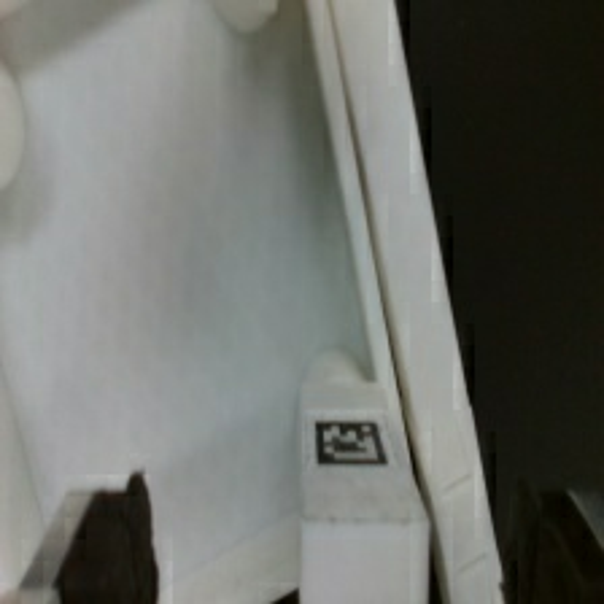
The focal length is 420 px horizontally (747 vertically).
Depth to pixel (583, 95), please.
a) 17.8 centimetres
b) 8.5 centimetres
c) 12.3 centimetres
a

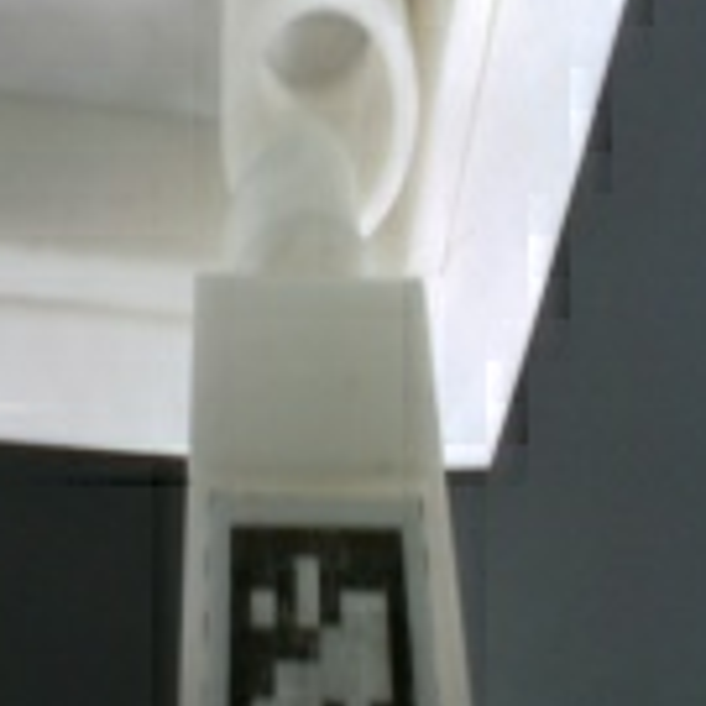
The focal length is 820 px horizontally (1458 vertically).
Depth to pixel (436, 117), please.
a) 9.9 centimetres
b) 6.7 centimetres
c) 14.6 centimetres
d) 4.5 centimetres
c

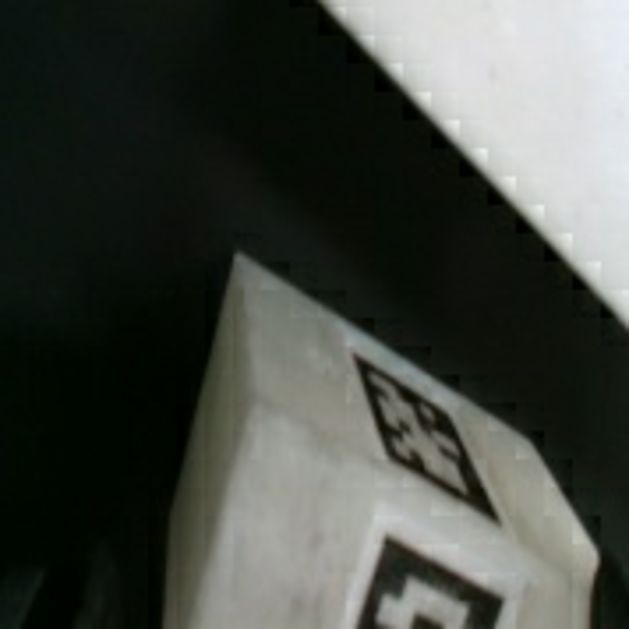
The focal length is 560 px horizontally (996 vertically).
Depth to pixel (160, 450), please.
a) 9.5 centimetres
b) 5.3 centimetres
a

